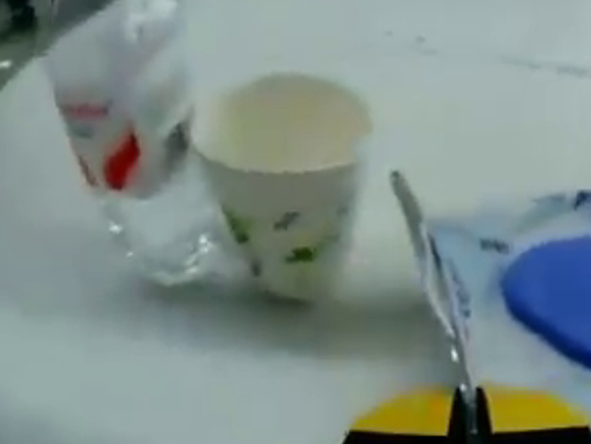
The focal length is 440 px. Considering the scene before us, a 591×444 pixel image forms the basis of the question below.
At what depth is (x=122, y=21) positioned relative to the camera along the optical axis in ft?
0.445

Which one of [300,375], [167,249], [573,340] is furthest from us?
[167,249]

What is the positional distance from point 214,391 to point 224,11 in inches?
18.25

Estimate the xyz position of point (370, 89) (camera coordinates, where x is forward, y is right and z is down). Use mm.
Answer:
(333, 56, -105)

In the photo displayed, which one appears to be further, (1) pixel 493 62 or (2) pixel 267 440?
(1) pixel 493 62

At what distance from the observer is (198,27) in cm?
47.2

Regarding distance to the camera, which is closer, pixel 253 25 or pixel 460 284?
pixel 460 284

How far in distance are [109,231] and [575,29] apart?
543mm

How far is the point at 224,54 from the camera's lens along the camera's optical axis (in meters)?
0.406

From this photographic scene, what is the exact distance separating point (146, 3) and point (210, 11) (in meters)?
0.415

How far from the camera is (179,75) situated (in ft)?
0.540

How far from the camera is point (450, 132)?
284 millimetres

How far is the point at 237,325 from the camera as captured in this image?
200mm

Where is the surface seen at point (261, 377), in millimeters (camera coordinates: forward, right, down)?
(181, -18, 65)

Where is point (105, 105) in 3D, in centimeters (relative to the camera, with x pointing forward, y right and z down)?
(14.6, -7.3, -3.9)

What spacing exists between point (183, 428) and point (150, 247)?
0.271ft

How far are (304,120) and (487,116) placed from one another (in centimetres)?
18.7

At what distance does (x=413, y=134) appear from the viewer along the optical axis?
286 millimetres

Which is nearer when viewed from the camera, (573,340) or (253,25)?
(573,340)

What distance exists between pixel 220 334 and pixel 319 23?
364mm

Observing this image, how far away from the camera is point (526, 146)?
265mm

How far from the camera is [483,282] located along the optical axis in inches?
6.05

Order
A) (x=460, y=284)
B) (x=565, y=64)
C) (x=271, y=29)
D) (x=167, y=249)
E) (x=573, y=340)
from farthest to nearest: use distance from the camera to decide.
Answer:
(x=271, y=29) > (x=565, y=64) > (x=167, y=249) > (x=460, y=284) > (x=573, y=340)
